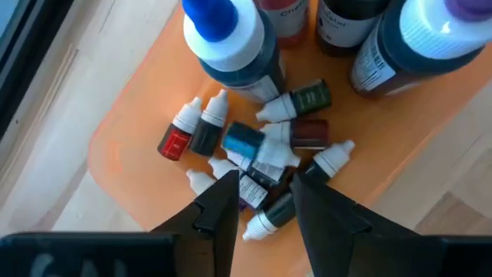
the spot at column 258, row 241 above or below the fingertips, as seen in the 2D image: below
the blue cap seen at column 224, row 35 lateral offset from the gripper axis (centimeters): left by 1.8
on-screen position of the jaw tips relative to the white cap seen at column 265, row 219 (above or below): above
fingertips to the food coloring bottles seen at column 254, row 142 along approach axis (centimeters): 4.7
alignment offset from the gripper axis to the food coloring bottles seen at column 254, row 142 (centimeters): left by 0.6 / up by 0.2
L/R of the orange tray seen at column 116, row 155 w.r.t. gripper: left
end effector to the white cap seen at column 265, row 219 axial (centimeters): 3.8
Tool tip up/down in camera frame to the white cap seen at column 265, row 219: down
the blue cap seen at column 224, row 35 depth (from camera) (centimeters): 8.2
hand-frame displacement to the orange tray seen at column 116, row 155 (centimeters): left by 12.0 / down by 2.7 / forward by 9.4
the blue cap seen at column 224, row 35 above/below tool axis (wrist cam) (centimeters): up by 6.0
